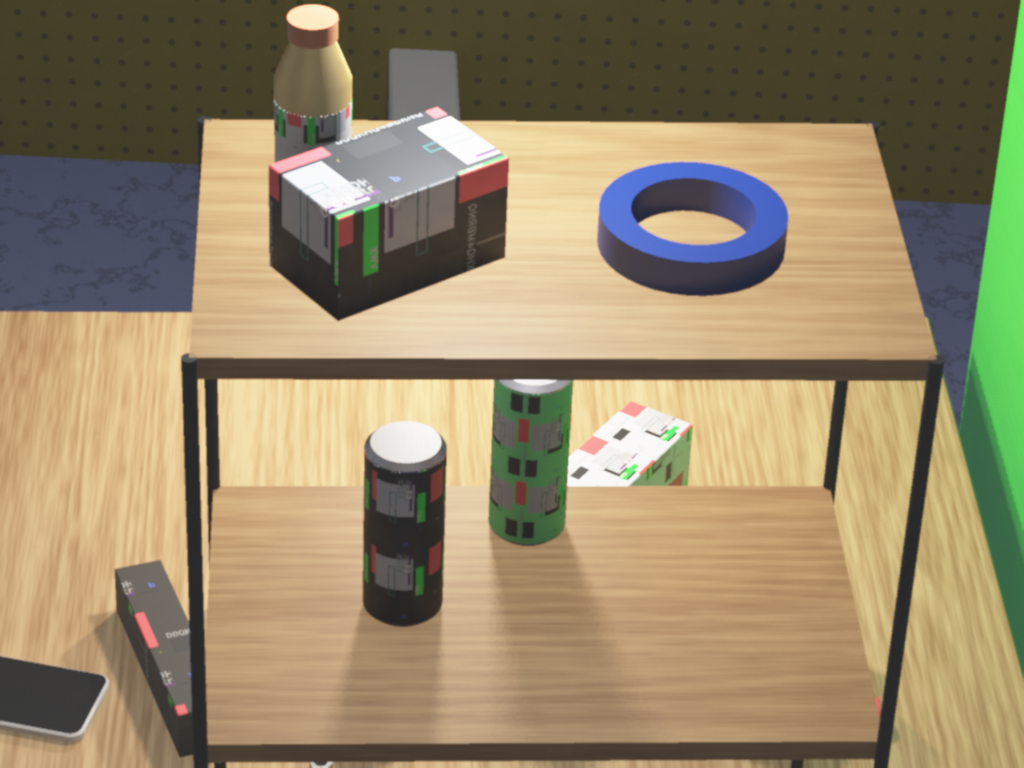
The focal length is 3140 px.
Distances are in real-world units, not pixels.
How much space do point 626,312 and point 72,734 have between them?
0.763m

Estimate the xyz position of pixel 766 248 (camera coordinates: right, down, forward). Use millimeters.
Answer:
(151, -80, 1867)

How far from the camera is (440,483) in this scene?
2007 millimetres

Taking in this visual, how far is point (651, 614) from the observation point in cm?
208.3

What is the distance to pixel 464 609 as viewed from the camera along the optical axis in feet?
6.827

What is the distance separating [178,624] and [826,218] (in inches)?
29.80

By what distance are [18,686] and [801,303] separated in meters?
0.864

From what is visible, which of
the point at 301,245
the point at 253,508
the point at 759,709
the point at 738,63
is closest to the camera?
the point at 301,245

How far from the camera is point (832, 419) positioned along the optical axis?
217.0cm

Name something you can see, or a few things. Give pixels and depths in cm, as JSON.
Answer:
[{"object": "can", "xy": [529, 459], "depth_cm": 209.2}, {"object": "box", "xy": [387, 212], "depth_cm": 181.0}]

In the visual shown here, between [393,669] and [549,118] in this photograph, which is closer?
[393,669]

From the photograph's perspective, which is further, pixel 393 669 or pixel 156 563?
pixel 156 563

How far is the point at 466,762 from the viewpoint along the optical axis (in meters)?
2.417

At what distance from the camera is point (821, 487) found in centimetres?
220.5

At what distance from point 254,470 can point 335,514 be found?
0.562 metres

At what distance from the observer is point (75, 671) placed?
2.475 meters

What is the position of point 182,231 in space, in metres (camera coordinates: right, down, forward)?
(-0.486, -0.225, 4.639)

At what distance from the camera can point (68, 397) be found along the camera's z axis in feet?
9.160
